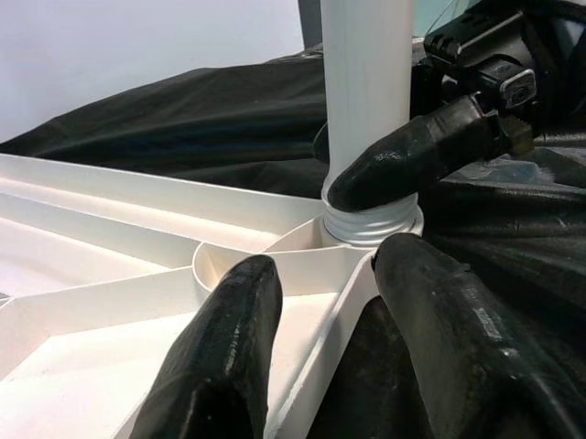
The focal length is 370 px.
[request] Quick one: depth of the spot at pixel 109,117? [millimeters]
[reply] 429 mm
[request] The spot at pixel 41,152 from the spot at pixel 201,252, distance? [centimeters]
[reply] 31.4 cm
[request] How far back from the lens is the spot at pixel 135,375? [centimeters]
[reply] 16.3 cm
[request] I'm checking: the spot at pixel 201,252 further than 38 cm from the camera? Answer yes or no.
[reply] no
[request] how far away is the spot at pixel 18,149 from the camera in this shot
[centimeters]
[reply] 41.4 cm
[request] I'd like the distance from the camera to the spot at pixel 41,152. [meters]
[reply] 0.393 m
